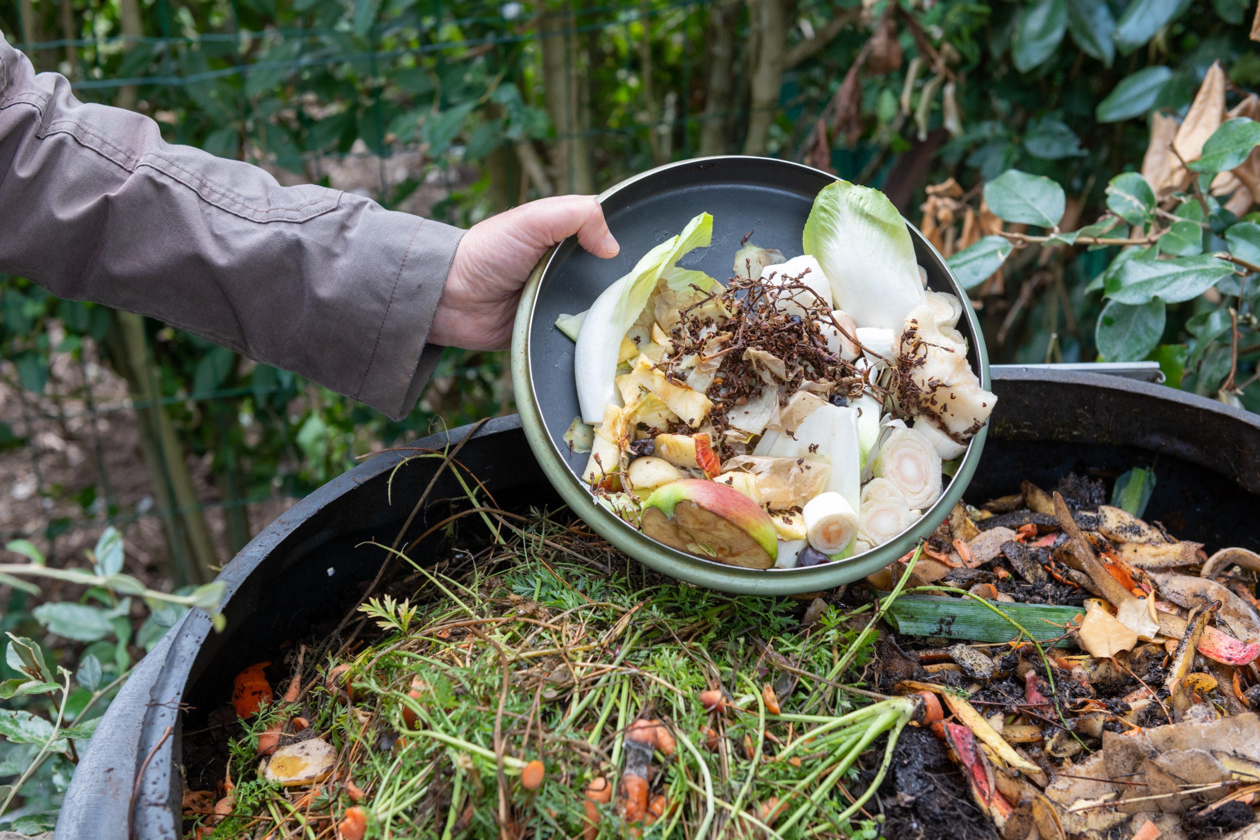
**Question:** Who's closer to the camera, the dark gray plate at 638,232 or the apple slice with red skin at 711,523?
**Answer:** The apple slice with red skin is closest.

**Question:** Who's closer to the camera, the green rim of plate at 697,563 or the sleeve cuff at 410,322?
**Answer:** The green rim of plate is closest.

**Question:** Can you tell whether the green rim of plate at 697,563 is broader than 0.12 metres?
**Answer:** yes

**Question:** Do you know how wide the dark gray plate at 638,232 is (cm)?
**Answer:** Approximately 26.6 centimetres.

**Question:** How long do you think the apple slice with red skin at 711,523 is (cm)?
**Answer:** That's around 7.1 centimetres.

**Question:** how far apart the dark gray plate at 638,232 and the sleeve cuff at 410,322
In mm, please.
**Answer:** ~153 millimetres

